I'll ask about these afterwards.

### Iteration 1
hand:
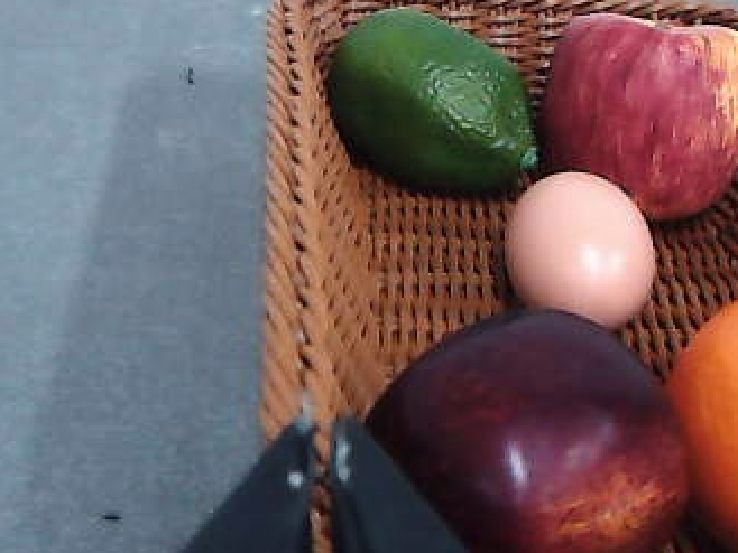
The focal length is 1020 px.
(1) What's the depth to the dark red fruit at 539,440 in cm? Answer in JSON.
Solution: {"estimate_cm": 19.8}

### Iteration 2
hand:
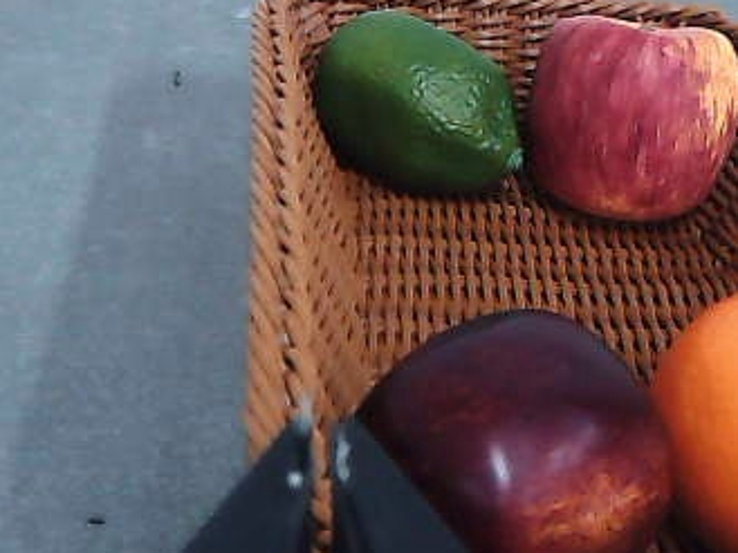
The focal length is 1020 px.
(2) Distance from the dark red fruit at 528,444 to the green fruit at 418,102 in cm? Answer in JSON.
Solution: {"estimate_cm": 17.0}
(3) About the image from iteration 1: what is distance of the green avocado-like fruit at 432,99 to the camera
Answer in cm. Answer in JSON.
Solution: {"estimate_cm": 34.6}
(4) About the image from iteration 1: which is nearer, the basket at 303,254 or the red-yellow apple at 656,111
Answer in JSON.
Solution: {"estimate": "basket"}
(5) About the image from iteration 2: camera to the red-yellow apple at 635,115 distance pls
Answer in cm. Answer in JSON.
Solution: {"estimate_cm": 33.0}
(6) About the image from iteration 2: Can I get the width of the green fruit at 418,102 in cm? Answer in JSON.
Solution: {"estimate_cm": 8.0}
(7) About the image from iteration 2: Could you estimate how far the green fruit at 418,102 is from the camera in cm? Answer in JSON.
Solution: {"estimate_cm": 34.6}
